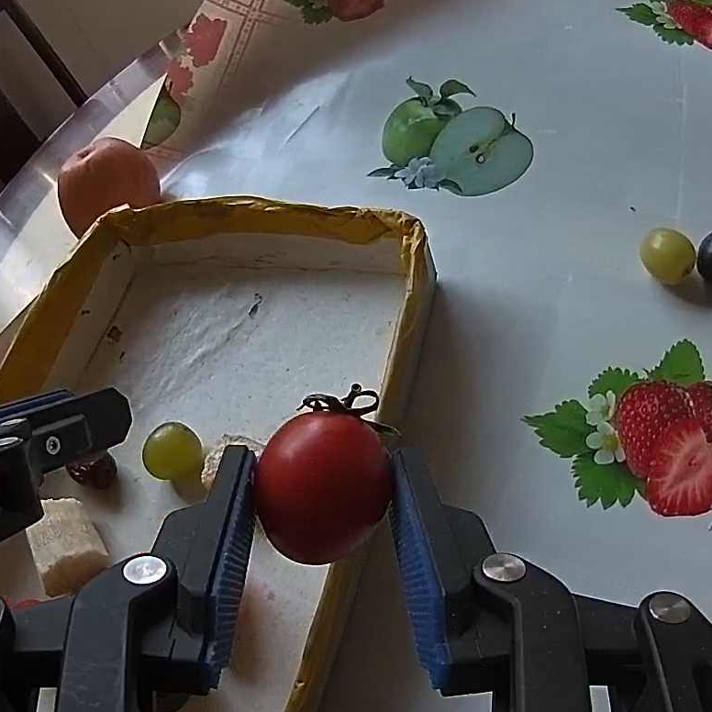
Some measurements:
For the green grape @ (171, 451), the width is 1.1 inches.
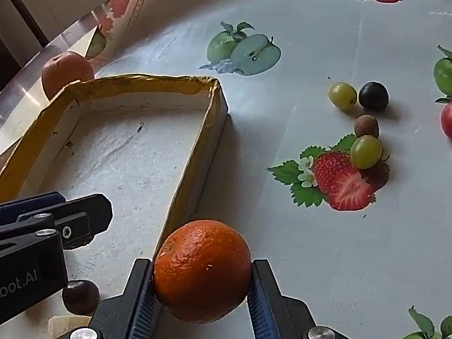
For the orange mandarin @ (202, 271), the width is 1.3 inches.
